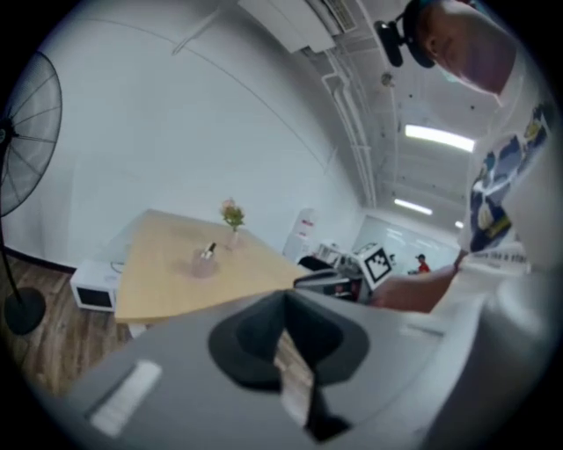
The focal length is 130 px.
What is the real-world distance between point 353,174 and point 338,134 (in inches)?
55.33

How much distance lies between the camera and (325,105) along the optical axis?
5.717 feet

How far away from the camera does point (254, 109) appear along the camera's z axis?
3.619 ft

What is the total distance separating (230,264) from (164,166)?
939 mm

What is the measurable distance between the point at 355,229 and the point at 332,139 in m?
3.59

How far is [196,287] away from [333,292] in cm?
43.8

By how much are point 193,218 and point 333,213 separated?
9.500ft

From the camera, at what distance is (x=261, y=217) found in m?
1.65

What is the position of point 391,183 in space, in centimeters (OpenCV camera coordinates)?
(348.5, -133.1, 343.9)

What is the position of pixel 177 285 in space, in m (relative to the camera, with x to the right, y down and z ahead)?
(-0.349, 0.202, 0.353)

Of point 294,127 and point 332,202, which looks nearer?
point 294,127

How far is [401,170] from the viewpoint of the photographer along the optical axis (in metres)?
2.82

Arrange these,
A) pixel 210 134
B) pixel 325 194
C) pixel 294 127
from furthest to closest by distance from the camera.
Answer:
pixel 325 194, pixel 294 127, pixel 210 134

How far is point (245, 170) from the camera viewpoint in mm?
1300

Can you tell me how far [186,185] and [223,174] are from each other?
0.36 m

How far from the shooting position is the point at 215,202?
1.19 meters

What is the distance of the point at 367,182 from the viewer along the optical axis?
304.8 centimetres

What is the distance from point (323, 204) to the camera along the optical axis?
2619 mm

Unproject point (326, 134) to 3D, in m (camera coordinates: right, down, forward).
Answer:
(0.793, -1.608, 2.011)

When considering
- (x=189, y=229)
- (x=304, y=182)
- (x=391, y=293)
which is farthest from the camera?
(x=304, y=182)

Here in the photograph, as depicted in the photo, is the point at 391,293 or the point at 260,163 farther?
the point at 260,163

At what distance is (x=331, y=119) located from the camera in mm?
1965

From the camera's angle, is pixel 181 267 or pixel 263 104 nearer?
pixel 181 267
